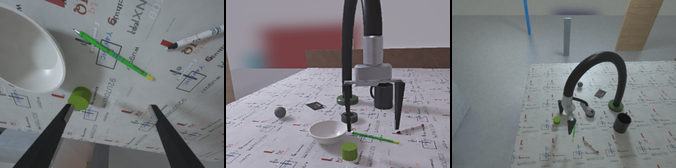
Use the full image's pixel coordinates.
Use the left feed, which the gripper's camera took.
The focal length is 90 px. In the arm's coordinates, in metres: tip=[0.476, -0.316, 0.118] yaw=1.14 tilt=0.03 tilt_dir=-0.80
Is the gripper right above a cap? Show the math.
Cap: at (80, 98)
Going straight down, the gripper lands at: (111, 84)
Offset right in the picture: about -0.054 m
Offset up in the picture: about -0.010 m
Picture right, in the arm's axes = (cos(yaw), sin(yaw)) = (cos(1.14), sin(1.14)) = (0.418, 0.909)
Picture up, in the arm's axes = (-sin(yaw), cos(yaw)) = (-0.909, 0.418)
Move = offset right * picture right + offset up * picture up = -0.054 * (0.418, 0.909) + (-0.010) * (-0.909, 0.418) = (-0.013, -0.053) m
Goal = tip + move = (0.476, -0.316) + (-0.013, -0.053) = (0.463, -0.369) m
Length of the move = sqrt((-0.013)^2 + (-0.053)^2) = 0.055 m
Lined up (within 0.02 m)? 0.055 >= 0.02, so no
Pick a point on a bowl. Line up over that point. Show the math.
Bowl: at (29, 53)
Going straight down, the gripper lands at: (111, 84)
Offset right in the picture: about -0.124 m
Offset up in the picture: about 0.057 m
Picture right, in the arm's axes = (cos(yaw), sin(yaw)) = (cos(1.14), sin(1.14)) = (0.418, 0.909)
Picture up, in the arm's axes = (-sin(yaw), cos(yaw)) = (-0.909, 0.418)
Move = offset right * picture right + offset up * picture up = -0.124 * (0.418, 0.909) + 0.057 * (-0.909, 0.418) = (-0.104, -0.089) m
Goal = tip + move = (0.476, -0.316) + (-0.104, -0.089) = (0.372, -0.405) m
Length of the move = sqrt((-0.104)^2 + (-0.089)^2) = 0.137 m
Lined up before the move (within 0.02 m)? 0.137 >= 0.02, so no
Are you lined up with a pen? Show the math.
Pen: at (112, 54)
Going straight down, the gripper lands at: (111, 84)
Offset right in the picture: about 0.001 m
Offset up in the picture: about 0.059 m
Picture right, in the arm's axes = (cos(yaw), sin(yaw)) = (cos(1.14), sin(1.14)) = (0.418, 0.909)
Picture up, in the arm's axes = (-sin(yaw), cos(yaw)) = (-0.909, 0.418)
Move = offset right * picture right + offset up * picture up = 0.001 * (0.418, 0.909) + 0.059 * (-0.909, 0.418) = (-0.053, 0.026) m
Goal = tip + move = (0.476, -0.316) + (-0.053, 0.026) = (0.423, -0.290) m
Length of the move = sqrt((-0.053)^2 + 0.026^2) = 0.059 m
Lined up (within 0.02 m)? 0.059 >= 0.02, so no
